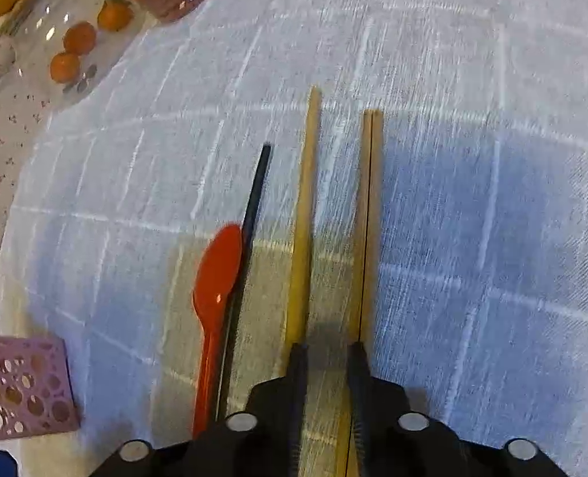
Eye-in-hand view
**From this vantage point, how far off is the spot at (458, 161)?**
130 millimeters or so.

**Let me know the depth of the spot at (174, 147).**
Depth: 201 millimeters.

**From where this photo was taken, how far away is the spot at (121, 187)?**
The spot at (121, 187) sits about 217 millimeters away.

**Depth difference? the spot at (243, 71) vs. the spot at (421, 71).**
by 47 millimeters

